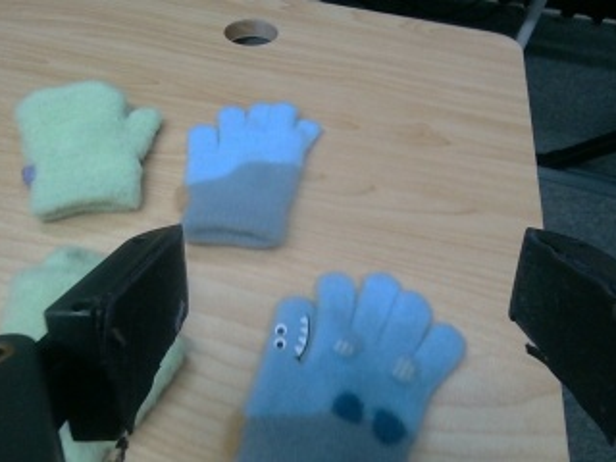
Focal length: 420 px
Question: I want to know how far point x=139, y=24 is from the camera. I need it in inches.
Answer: 15.2 inches.

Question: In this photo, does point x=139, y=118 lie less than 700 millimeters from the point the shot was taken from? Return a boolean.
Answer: True

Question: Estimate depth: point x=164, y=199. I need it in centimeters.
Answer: 25.6 centimeters.

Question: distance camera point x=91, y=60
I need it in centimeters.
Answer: 34.5 centimeters.

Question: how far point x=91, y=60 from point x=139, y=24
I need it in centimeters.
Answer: 7.0 centimeters.

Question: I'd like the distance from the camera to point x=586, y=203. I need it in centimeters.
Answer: 113.7 centimeters.

